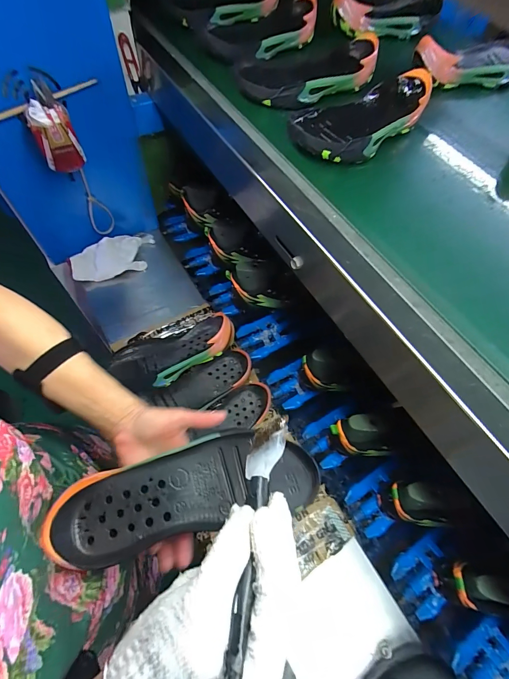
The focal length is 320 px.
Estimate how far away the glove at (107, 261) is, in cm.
81.7
